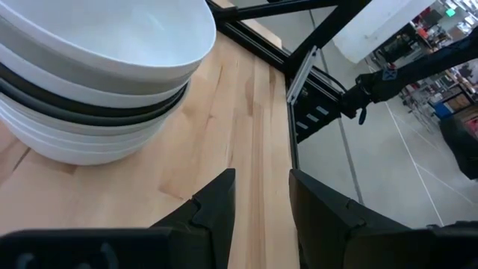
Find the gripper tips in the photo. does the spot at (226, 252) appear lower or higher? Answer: lower
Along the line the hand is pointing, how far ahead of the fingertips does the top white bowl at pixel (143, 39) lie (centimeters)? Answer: approximately 16.1 centimeters
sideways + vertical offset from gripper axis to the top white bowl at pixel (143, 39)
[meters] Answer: left: 0.108 meters, then up: 0.064 meters
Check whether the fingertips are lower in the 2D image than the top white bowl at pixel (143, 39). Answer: yes
